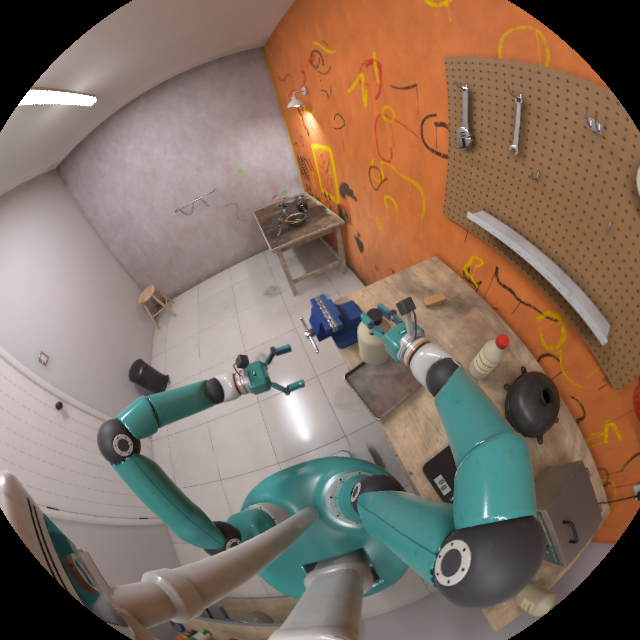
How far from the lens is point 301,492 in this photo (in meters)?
0.504

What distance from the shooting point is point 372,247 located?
5.081 feet

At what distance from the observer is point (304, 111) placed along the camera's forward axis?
4.109 ft

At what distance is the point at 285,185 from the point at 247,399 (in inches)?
90.73

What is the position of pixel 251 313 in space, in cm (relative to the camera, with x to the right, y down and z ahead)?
(-68.8, -6.5, 217.5)

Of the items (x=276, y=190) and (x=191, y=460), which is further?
(x=276, y=190)

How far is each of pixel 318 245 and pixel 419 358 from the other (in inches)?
98.31

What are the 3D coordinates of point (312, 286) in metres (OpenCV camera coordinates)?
(-0.075, -0.336, 2.226)

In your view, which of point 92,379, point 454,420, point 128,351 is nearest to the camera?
point 454,420

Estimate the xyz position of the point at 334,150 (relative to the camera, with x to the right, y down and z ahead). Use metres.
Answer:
(0.102, -1.198, 1.263)

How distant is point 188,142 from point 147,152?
455 millimetres

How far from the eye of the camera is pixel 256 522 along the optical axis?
1.253ft

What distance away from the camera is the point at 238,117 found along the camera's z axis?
1486mm

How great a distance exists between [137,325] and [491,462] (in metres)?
3.018

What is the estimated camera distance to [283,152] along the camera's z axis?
6.447 feet

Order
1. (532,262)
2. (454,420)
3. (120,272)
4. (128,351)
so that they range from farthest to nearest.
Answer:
(120,272) > (128,351) > (532,262) > (454,420)

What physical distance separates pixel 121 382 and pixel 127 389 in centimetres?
9.3

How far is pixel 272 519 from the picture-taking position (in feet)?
1.383

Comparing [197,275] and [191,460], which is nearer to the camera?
[191,460]

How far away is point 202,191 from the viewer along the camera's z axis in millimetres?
1925

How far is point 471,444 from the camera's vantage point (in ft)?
0.490

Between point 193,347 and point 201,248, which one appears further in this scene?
point 201,248

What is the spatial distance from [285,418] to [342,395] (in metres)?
0.445
